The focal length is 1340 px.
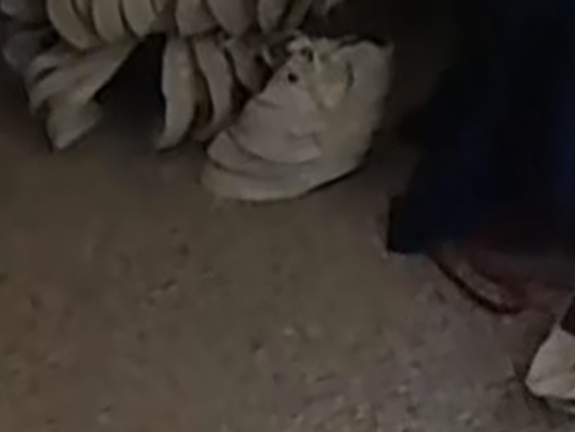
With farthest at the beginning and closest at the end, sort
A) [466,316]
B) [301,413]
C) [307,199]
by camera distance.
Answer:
[307,199]
[466,316]
[301,413]

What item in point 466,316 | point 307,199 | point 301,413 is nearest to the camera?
point 301,413

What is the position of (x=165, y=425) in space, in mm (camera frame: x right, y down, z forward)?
(-115, 198, 1258)

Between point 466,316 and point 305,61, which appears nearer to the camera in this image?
point 466,316

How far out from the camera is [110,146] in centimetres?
177.8

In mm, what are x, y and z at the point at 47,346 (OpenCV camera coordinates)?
(-247, 135, 1376)

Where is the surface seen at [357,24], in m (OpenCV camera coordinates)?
(0.113, -0.308, 2.166)

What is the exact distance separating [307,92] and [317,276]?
29.3 cm

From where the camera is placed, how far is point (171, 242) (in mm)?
1556

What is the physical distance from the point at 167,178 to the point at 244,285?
26.7cm

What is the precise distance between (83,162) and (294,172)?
29.1 cm

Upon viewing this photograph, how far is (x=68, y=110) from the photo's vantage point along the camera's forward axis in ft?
5.88

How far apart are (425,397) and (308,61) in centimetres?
55.2

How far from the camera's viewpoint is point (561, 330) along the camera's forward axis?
1.35 metres

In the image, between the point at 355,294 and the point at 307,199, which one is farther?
the point at 307,199

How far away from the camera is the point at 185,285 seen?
1.47 metres

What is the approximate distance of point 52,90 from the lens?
1795 millimetres

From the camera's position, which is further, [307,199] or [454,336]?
[307,199]

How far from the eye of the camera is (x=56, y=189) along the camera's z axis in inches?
66.38

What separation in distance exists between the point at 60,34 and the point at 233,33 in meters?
0.24

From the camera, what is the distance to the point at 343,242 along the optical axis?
155.8 centimetres

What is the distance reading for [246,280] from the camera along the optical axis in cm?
148.5

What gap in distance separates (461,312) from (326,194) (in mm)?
297
